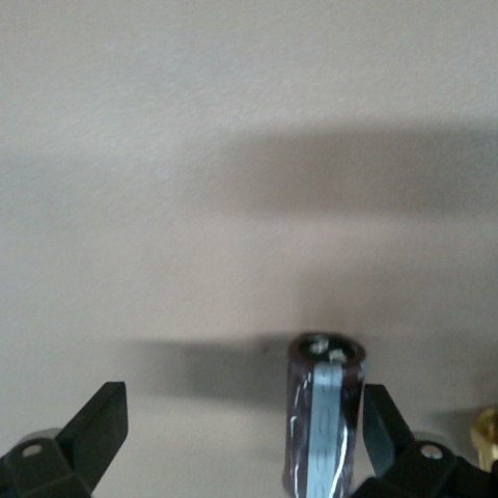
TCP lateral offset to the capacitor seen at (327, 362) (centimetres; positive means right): 3
